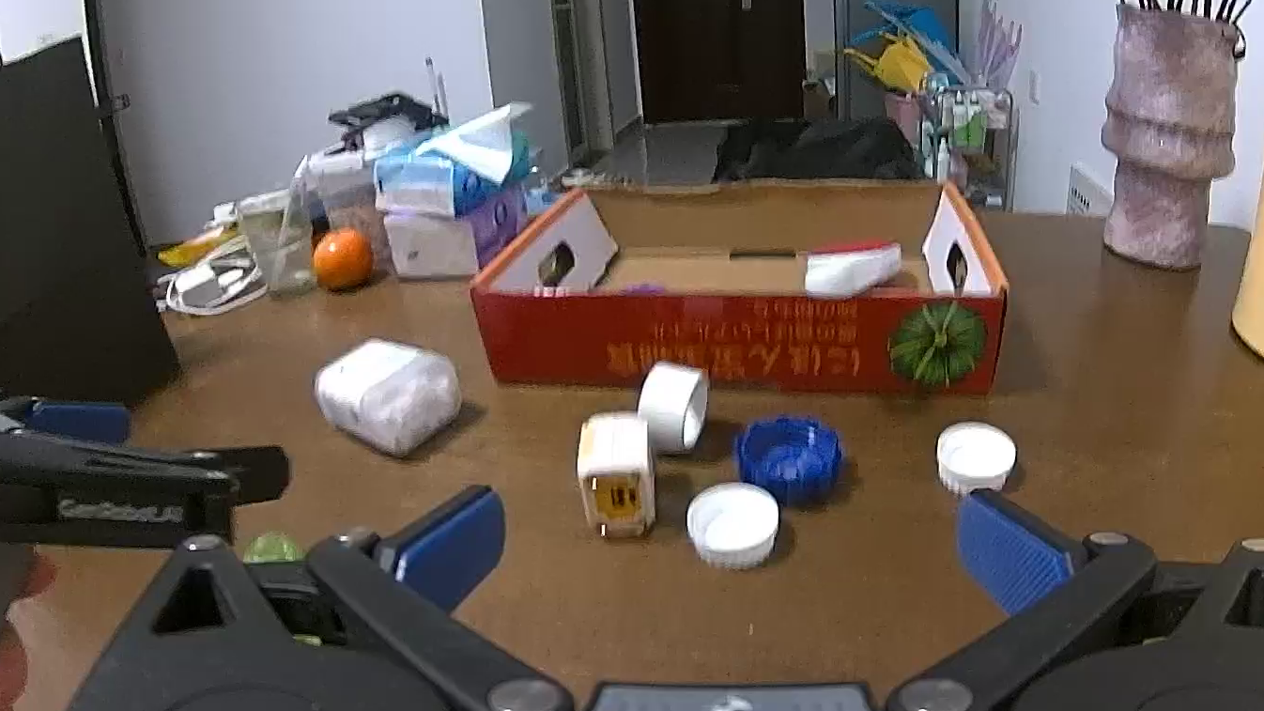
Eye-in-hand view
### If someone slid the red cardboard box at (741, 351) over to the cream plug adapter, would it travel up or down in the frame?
Down.

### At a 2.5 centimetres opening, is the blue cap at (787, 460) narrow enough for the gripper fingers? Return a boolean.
False

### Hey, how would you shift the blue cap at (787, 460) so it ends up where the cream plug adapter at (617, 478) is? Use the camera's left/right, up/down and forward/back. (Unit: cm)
8.0 centimetres left, 0.2 centimetres down, 3.7 centimetres back.

